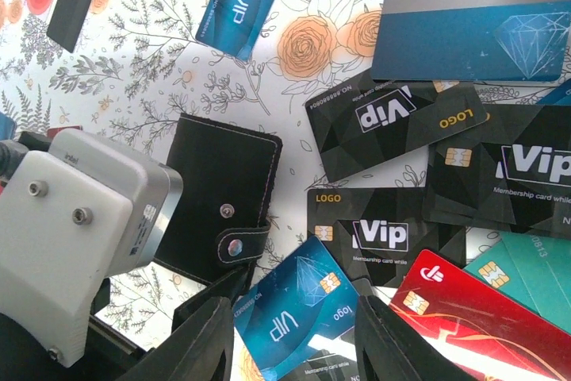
<question>Is it true or false that the propped-up red card located at (484, 332) lies on the side of the blue card located at (296, 309) opposite the right?</question>
<answer>false</answer>
<question>Would pulling the blue card located at (296, 309) toward the propped-up red card located at (484, 332) mean dragging it to the left in the image?</question>
<answer>no</answer>
